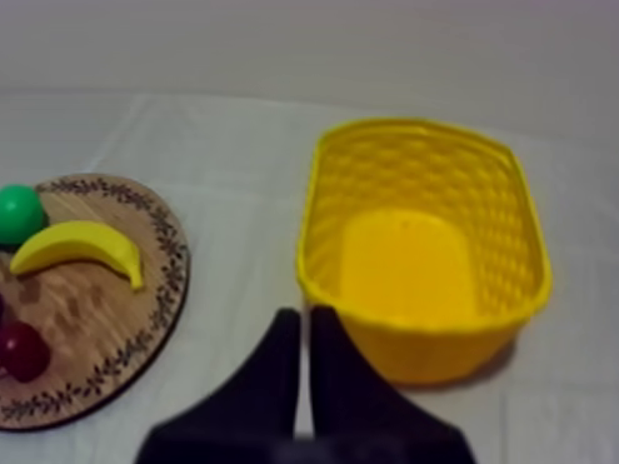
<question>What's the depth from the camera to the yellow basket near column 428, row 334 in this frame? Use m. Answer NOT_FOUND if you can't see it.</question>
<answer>0.282 metres.</answer>
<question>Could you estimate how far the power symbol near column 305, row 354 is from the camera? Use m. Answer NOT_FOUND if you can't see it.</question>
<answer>NOT_FOUND</answer>
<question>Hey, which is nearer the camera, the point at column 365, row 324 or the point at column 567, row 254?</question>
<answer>The point at column 365, row 324.</answer>
